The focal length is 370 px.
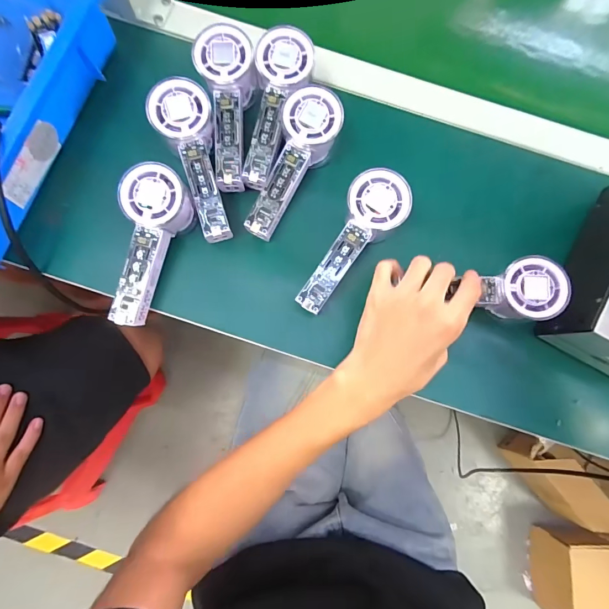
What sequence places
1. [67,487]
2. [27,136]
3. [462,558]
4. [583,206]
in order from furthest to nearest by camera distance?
1. [462,558]
2. [67,487]
3. [583,206]
4. [27,136]

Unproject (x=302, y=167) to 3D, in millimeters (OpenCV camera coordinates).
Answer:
(-2, -136, 370)

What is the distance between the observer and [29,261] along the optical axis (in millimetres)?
367

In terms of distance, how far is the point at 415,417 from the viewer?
113.9 cm

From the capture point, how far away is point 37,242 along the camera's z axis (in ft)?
1.240

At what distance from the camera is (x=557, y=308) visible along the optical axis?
331 mm

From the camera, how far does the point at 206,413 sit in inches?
49.72

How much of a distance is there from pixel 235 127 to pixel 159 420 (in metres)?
1.060

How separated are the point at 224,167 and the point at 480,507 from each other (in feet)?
3.862

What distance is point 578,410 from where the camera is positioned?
0.405 m

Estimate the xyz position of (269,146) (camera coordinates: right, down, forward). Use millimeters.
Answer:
(-35, -157, 372)

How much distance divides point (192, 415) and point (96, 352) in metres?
0.781

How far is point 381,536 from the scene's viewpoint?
1.409ft

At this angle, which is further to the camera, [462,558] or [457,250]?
[462,558]

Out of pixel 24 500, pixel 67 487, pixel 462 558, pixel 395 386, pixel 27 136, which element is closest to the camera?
pixel 395 386

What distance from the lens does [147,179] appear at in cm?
33.4

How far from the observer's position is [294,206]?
0.402 metres

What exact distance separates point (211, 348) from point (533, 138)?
1.045 meters

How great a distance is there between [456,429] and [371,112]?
0.983 metres

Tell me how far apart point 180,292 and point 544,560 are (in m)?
1.244

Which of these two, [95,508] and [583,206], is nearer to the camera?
[583,206]

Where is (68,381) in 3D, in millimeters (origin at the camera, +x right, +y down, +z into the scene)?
(-323, 106, 513)

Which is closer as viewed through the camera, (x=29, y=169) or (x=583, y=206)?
(x=29, y=169)
